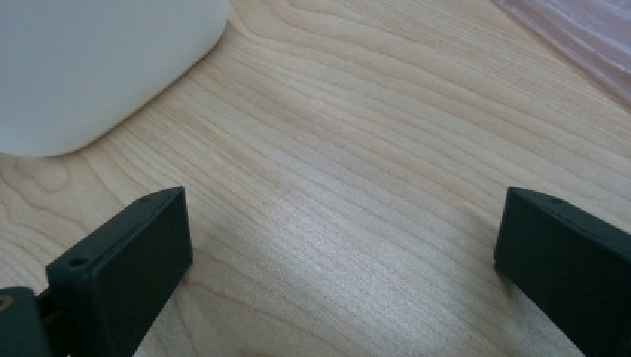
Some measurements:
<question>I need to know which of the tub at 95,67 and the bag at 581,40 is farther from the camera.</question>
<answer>the bag</answer>
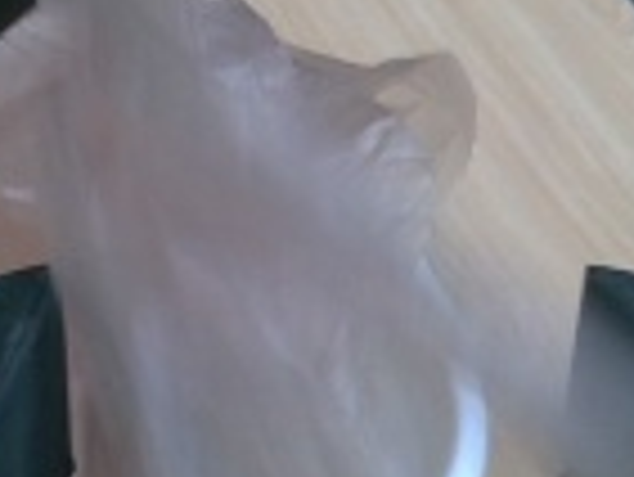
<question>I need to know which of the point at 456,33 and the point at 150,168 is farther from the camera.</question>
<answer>the point at 456,33</answer>
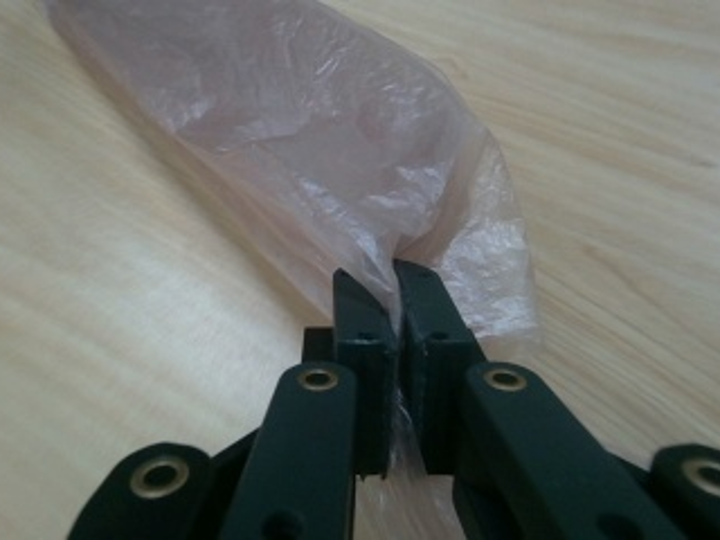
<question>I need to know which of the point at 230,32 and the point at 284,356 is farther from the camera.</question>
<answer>the point at 230,32</answer>
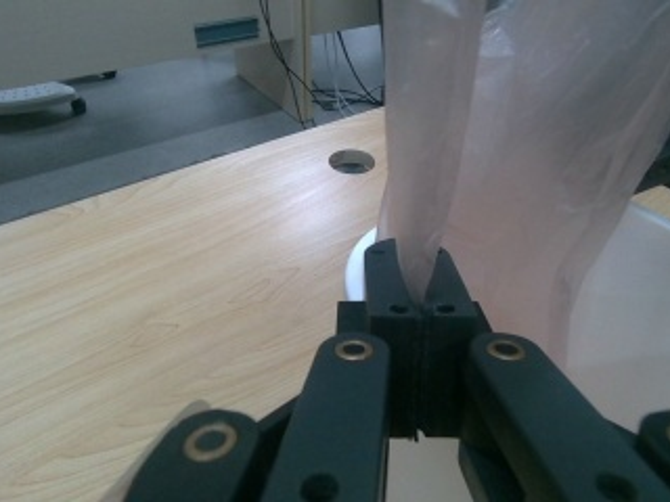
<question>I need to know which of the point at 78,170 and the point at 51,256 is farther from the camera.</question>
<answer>the point at 78,170</answer>
